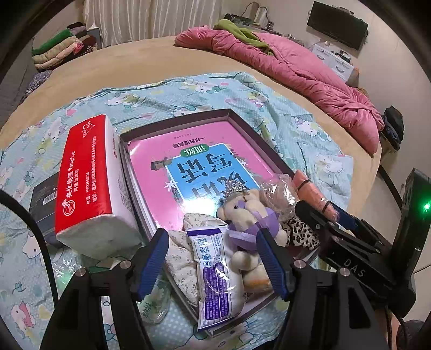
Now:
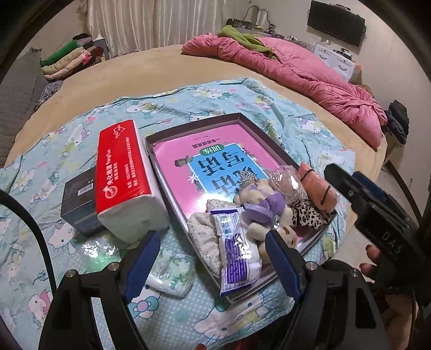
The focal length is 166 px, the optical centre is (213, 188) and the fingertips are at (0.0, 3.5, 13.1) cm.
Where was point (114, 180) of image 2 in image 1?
[73, 192]
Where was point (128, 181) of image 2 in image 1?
[87, 195]
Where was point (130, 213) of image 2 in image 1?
[90, 233]
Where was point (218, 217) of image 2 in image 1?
[196, 239]
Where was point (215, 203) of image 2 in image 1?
[194, 220]
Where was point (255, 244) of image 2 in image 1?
[239, 275]
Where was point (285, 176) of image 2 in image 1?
[280, 188]
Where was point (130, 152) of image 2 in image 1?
[94, 156]
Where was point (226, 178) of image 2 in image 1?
[209, 186]
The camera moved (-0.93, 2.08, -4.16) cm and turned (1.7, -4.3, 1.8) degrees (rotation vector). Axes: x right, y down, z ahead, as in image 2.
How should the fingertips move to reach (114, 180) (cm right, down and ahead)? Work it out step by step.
Match in image 1: (73, 192)
Lens distortion: too large to triangulate
Depth ≈ 16.6 cm
Right of the camera ≈ -11.5 cm
Down from the camera ≈ -0.9 cm
Offset = (right, down, depth) - fingertips = (-11.5, -0.9, 16.6) - (0.0, 3.5, 13.1) = (-11.5, -4.4, 3.5) cm
Would closing now pinch that exact spot? no
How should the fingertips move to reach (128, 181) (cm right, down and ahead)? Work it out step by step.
Match in image 1: (87, 195)
Lens distortion: too large to triangulate
Depth ≈ 16.6 cm
Right of the camera ≈ -9.4 cm
Down from the camera ≈ -0.8 cm
Offset = (right, down, depth) - fingertips = (-9.4, -0.8, 16.6) - (0.0, 3.5, 13.1) = (-9.4, -4.3, 3.5) cm
Would closing now pinch that exact spot? no
